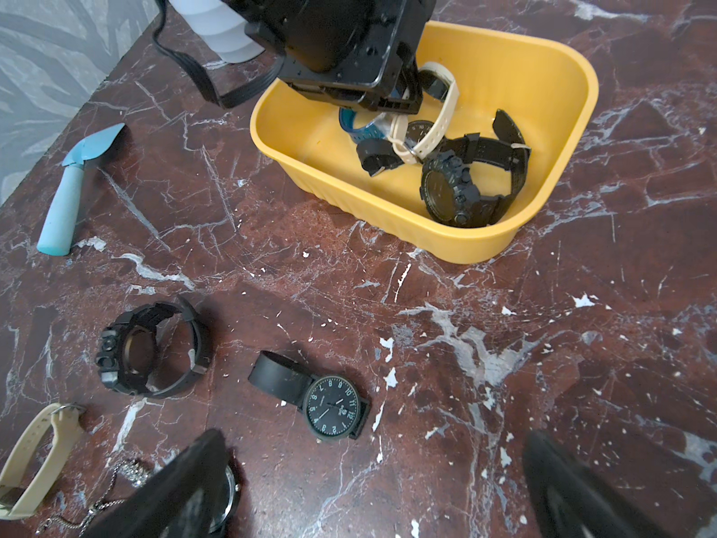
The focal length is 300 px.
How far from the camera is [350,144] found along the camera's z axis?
311mm

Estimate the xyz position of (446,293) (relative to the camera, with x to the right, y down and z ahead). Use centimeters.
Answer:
(6.8, 1.8, 23.0)

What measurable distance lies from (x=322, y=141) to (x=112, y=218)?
266 mm

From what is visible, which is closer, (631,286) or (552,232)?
(631,286)

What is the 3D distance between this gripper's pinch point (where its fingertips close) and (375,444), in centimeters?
12.5

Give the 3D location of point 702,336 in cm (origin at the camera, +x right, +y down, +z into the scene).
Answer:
(21.3, 3.9, 17.7)

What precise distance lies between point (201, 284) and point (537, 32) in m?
0.41

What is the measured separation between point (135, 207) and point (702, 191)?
0.53 m

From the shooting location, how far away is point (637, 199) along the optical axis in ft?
0.72

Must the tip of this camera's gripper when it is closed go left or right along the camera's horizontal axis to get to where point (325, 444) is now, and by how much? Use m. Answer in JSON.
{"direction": "left", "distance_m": 0.028}

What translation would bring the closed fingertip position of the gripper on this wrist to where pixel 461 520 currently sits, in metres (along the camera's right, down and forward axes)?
(0.057, 0.088, 0.081)

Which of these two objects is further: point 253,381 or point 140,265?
point 140,265

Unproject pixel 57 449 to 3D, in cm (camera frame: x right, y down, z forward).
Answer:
(-23.5, 13.2, 24.6)

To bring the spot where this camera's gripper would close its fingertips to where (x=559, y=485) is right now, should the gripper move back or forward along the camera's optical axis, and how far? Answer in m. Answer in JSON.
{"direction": "back", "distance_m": 0.020}

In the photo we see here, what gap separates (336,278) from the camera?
0.856 feet

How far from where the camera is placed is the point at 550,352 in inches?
7.73

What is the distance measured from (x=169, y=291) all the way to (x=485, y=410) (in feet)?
0.97

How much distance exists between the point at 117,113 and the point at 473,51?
49.9 cm

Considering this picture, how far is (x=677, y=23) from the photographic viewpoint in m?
0.27

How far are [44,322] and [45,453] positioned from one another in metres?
0.13

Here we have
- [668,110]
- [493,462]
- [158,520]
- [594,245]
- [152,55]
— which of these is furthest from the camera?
[152,55]

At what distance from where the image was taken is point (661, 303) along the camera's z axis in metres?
0.19

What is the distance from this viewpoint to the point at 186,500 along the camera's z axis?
0.08m

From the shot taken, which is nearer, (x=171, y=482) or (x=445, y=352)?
(x=171, y=482)

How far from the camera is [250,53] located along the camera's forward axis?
1.370ft

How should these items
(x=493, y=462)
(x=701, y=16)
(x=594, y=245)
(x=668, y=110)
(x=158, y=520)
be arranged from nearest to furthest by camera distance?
(x=158, y=520) < (x=493, y=462) < (x=594, y=245) < (x=668, y=110) < (x=701, y=16)

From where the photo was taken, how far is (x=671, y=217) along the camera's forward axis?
207mm
